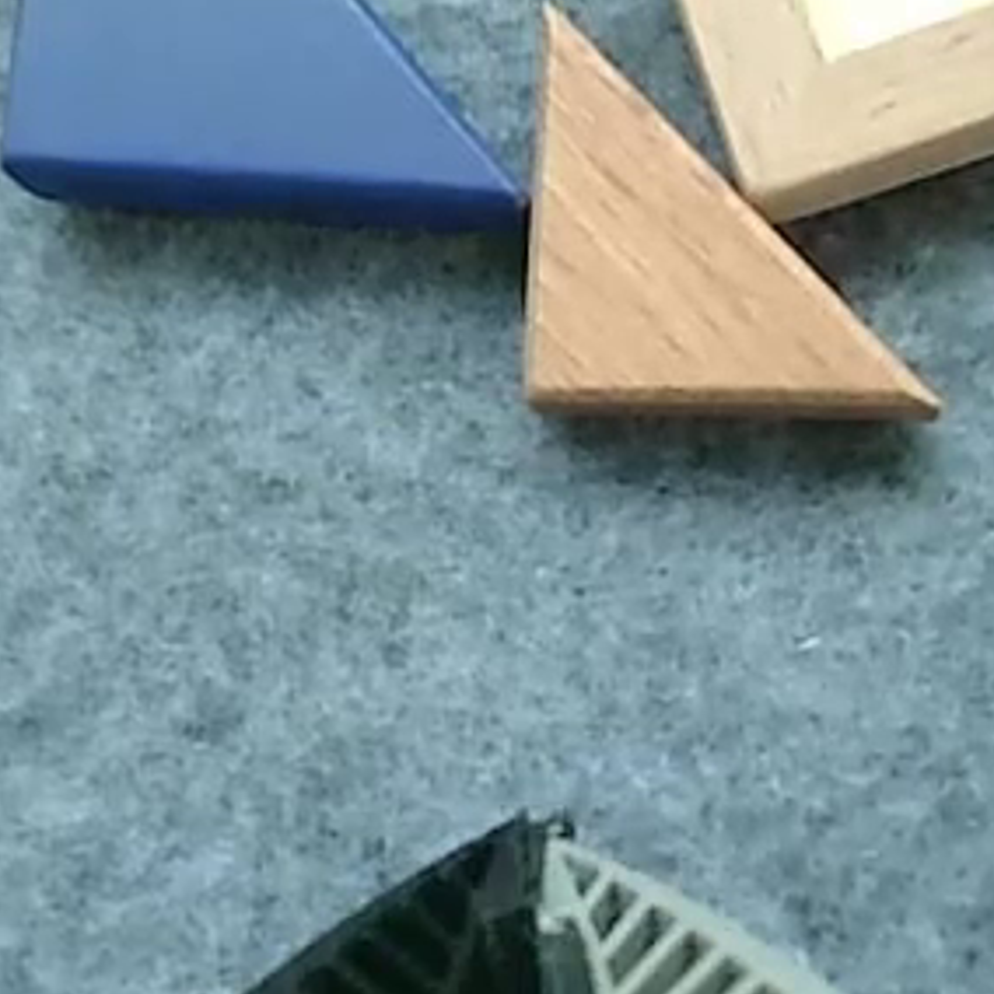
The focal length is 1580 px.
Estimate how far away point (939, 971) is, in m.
0.131
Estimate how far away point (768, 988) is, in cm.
10.3
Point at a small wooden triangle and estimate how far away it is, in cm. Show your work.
Position in the image: (670, 306)
Endpoints: (542, 408), (747, 207)
Apparent span = sqrt((747 - 542)^2 + (408 - 207)^2) = 287 px
Actual span: about 2.3 cm
Depth = focal length * actual span / apparent span = 1580 * 2.3 / 287 = 12.7 cm
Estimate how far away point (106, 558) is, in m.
0.144
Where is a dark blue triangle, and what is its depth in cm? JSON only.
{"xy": [201, 68], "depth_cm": 13.7}
